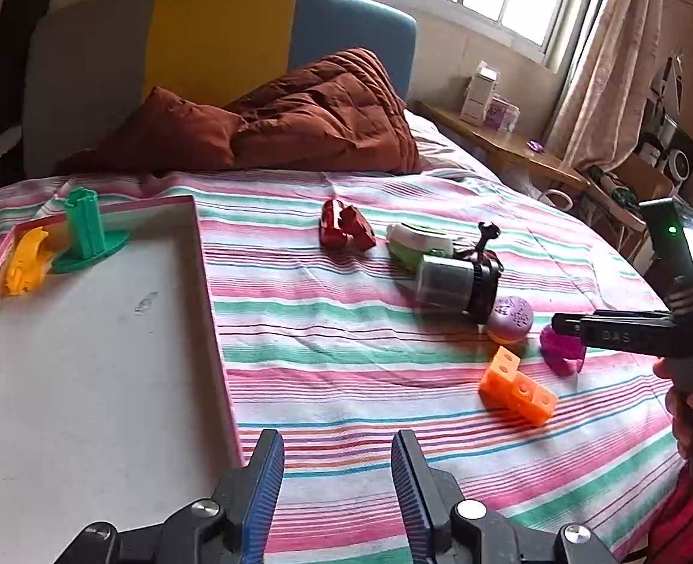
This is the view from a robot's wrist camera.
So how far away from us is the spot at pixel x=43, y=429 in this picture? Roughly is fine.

About 14 centimeters

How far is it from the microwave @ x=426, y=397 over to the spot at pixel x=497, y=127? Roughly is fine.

Microwave not found

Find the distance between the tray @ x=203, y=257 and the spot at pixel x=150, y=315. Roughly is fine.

About 5 centimeters

